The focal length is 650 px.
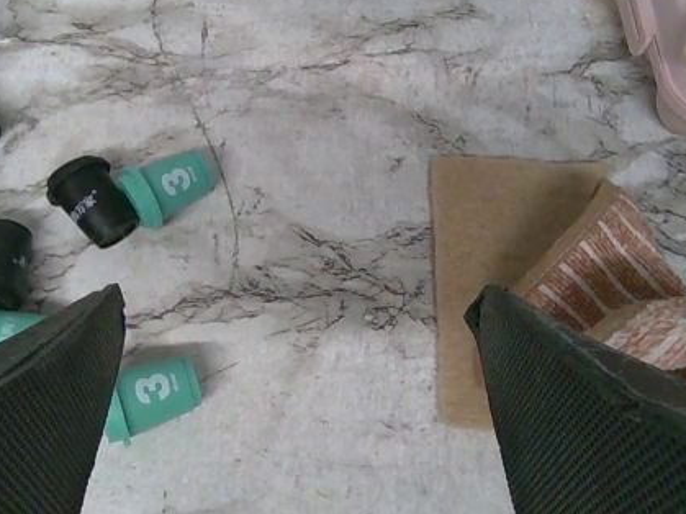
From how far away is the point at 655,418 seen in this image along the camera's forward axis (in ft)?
0.262

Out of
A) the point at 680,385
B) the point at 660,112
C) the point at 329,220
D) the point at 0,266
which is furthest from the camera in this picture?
the point at 660,112

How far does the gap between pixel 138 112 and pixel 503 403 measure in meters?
0.307

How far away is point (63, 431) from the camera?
110 mm

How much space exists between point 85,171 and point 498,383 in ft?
0.843

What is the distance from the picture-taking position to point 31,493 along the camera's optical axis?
99mm

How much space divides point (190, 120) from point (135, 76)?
0.159 ft

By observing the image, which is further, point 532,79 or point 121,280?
point 532,79

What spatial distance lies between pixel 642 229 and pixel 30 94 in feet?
1.133

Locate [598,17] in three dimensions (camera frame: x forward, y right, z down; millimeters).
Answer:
(425, 168, -159)

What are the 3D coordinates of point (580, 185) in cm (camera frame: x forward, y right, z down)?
(36.5, 13.2, -4.0)

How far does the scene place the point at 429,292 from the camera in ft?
1.126

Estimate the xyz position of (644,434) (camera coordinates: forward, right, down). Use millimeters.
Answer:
(80, 36, 21)

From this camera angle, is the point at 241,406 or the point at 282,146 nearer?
the point at 241,406

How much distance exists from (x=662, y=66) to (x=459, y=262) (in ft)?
0.517

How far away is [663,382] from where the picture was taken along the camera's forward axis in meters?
0.095

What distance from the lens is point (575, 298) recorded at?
0.299 meters

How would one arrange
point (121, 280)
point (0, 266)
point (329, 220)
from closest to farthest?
point (0, 266) → point (121, 280) → point (329, 220)

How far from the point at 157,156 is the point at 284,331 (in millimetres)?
127

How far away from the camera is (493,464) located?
313 mm

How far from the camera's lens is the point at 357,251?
13.74 inches

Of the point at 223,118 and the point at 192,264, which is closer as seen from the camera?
the point at 192,264

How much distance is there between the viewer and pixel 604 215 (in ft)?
0.991
